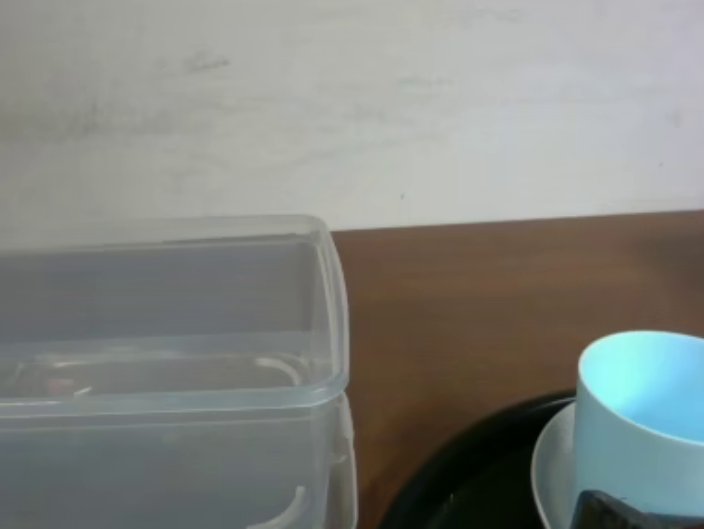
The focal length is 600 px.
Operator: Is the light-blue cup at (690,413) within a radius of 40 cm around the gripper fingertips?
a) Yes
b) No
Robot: a
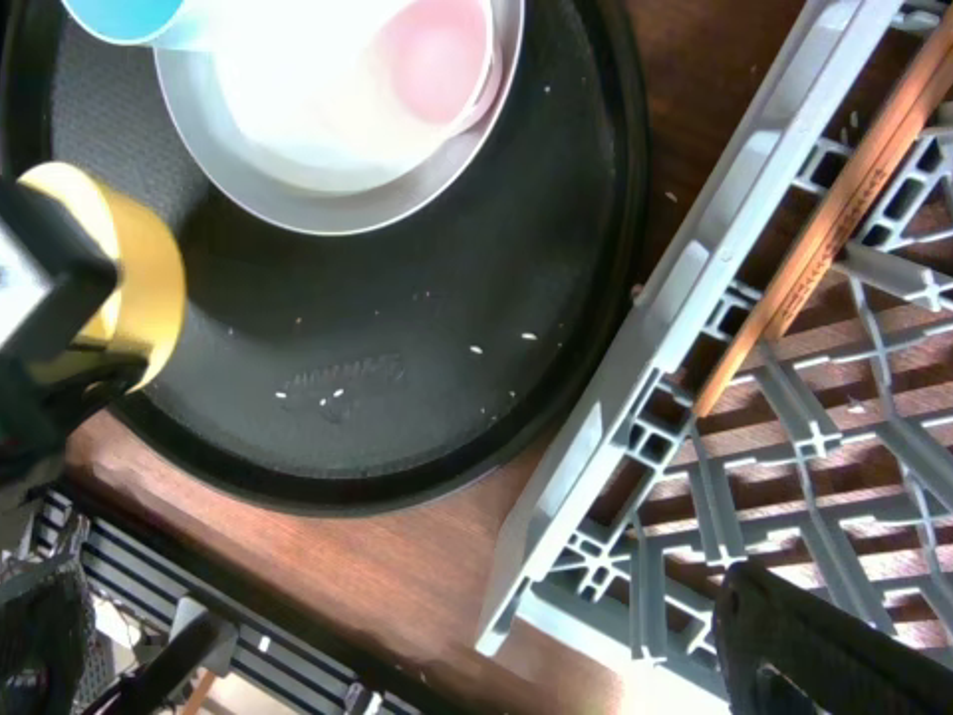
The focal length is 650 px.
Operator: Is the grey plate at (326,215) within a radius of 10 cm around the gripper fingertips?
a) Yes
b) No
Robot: b
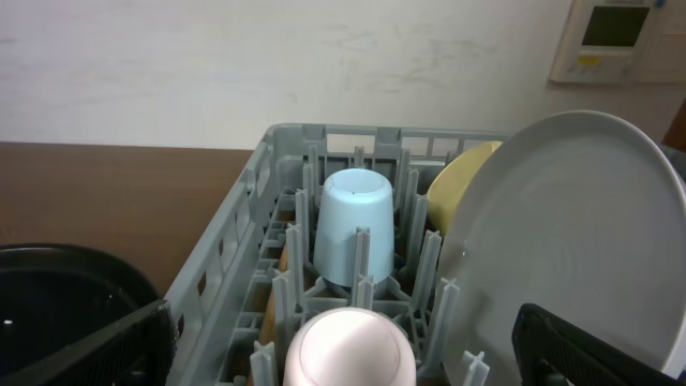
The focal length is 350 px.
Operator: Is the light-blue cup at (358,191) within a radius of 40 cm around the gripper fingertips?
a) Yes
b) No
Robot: a
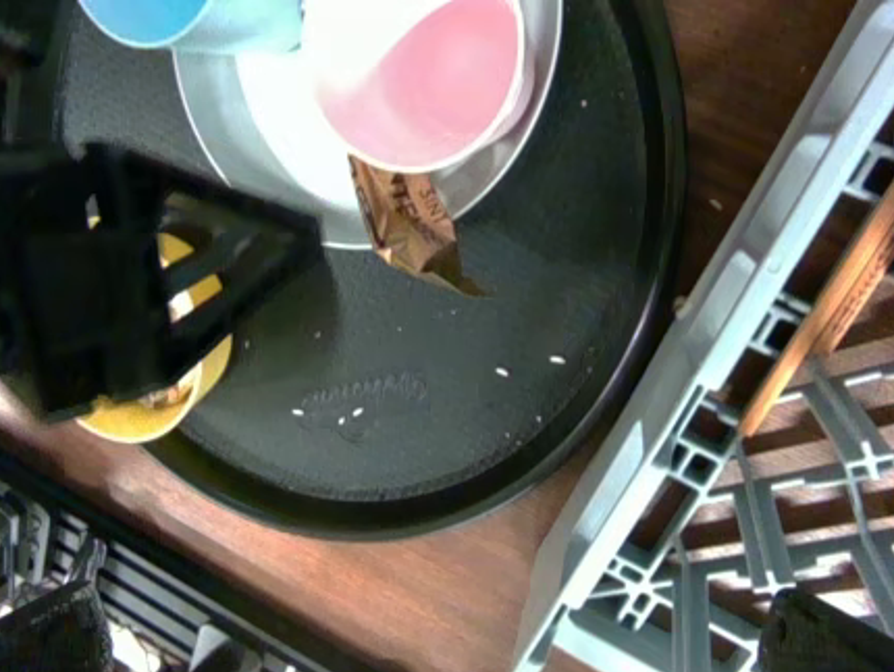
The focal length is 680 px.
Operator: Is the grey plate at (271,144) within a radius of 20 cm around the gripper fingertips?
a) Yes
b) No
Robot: b
